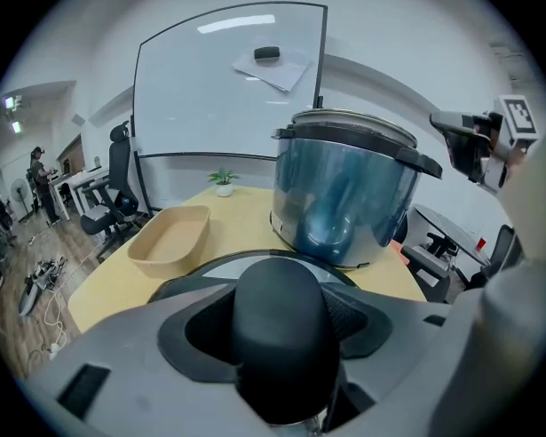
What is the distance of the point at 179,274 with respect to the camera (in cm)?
16.0

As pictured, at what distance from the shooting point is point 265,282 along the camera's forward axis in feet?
0.283

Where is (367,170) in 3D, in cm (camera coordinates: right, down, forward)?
(9.9, -5.0, 11.8)

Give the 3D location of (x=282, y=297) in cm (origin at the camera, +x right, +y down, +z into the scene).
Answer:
(0.6, 5.0, 7.7)

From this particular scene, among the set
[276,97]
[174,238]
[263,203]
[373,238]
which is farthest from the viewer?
[276,97]

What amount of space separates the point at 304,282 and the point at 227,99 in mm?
771

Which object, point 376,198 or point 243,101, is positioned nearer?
point 376,198

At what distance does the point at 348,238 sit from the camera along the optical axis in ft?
0.531

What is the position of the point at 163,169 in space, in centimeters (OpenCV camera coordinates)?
(-103.3, -46.7, 102.5)

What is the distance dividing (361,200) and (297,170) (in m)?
0.085

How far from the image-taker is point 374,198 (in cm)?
13.0

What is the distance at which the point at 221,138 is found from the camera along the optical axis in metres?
0.600

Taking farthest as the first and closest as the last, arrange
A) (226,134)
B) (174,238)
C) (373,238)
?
1. (226,134)
2. (174,238)
3. (373,238)

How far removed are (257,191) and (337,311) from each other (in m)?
0.494

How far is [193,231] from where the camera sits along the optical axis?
0.256 meters

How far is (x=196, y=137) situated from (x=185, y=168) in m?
0.520

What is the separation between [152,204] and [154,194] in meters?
0.174

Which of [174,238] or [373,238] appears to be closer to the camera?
[373,238]

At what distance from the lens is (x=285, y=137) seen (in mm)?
172

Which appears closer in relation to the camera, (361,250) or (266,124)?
(361,250)

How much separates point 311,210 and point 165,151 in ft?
3.158

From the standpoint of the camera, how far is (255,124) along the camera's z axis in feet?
1.813

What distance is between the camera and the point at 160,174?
41.64 inches
